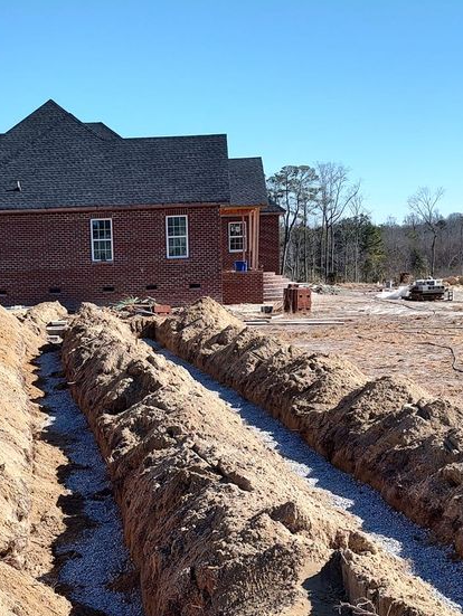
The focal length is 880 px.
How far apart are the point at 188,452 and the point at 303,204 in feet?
182

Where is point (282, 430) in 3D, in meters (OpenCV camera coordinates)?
(0.69, 1.70, 12.18)

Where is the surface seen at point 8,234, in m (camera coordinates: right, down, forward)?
(-7.10, -2.36, 27.69)

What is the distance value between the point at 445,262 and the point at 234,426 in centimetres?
6300

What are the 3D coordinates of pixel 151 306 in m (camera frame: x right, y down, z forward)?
(-2.45, -0.03, 26.84)

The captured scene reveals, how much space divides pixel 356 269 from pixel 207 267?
3164 cm

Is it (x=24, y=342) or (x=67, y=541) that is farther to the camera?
(x=24, y=342)

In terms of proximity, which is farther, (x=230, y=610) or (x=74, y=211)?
(x=74, y=211)

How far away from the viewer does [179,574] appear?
18.9 feet

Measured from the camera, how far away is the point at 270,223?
4009cm

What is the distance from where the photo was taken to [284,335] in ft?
71.2

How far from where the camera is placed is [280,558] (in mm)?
5337

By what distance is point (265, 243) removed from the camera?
40118 millimetres

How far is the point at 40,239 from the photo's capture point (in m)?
27.9

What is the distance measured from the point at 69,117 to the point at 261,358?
18.1 m

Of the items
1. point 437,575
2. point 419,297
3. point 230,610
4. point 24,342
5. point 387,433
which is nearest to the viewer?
point 230,610

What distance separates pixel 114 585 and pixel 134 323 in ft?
58.4

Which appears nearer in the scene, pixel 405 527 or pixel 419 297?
pixel 405 527

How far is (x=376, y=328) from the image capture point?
79.4ft

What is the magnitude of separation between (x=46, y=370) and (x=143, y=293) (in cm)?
1099

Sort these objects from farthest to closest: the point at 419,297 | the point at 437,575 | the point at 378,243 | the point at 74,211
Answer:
the point at 378,243 > the point at 419,297 > the point at 74,211 > the point at 437,575

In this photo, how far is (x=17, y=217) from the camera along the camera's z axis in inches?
1090

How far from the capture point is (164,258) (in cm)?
2837
